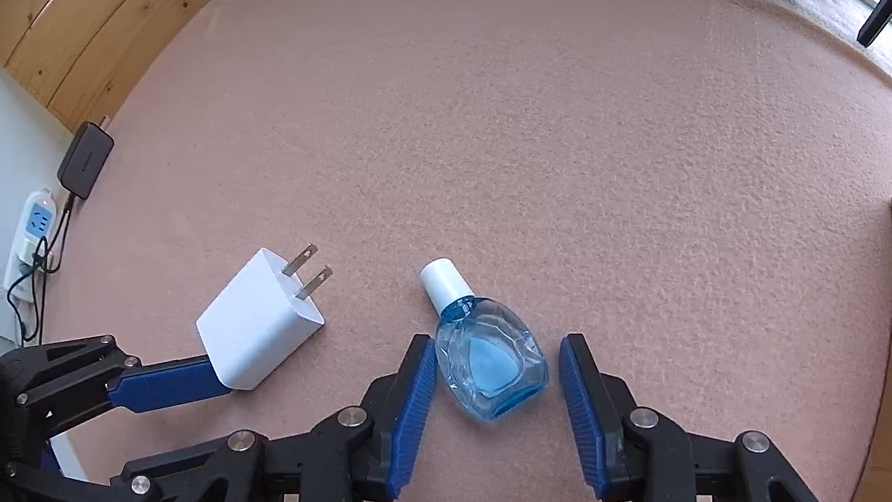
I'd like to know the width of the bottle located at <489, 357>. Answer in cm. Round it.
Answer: 3 centimeters wide.
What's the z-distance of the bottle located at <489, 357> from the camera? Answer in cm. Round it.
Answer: Close to 12 centimeters.
